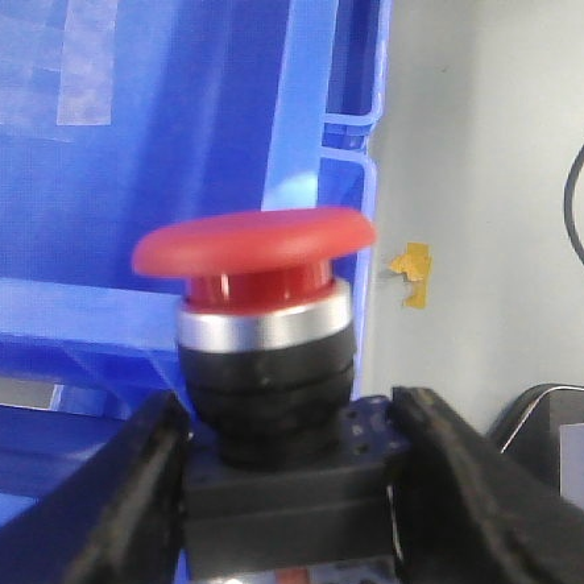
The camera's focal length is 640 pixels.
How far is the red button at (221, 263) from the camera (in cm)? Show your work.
True size ≈ 3.3 cm
Edges: (141, 272), (357, 250)
Size in pixels = √((357 − 141)² + (272 − 250)²) = 217 px
Distance from the camera = focal length × true size / size in pixels = 640 × 3.3 / 217 = 9.7 cm
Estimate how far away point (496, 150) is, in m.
1.268
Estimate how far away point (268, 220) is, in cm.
9.9
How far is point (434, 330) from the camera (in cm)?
114.1
